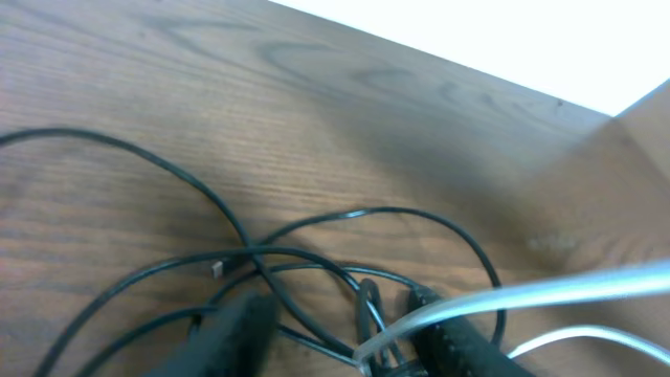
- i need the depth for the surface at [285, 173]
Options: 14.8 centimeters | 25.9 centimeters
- 25.9 centimeters
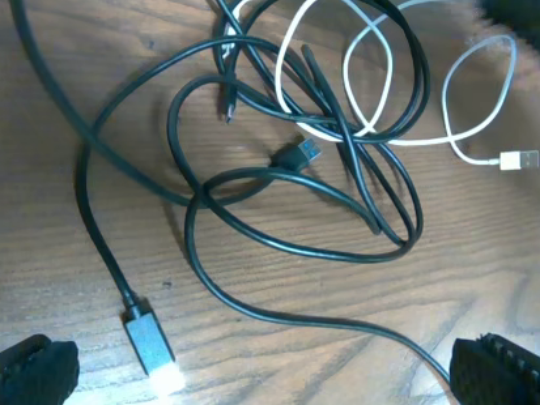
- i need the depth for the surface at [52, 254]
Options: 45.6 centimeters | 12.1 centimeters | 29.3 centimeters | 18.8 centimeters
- 18.8 centimeters
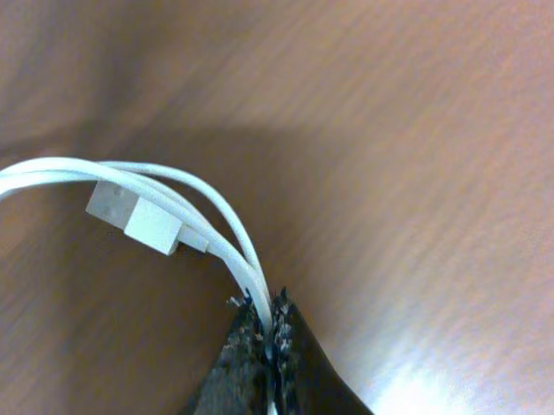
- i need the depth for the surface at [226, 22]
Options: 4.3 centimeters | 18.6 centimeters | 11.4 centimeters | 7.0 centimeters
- 11.4 centimeters
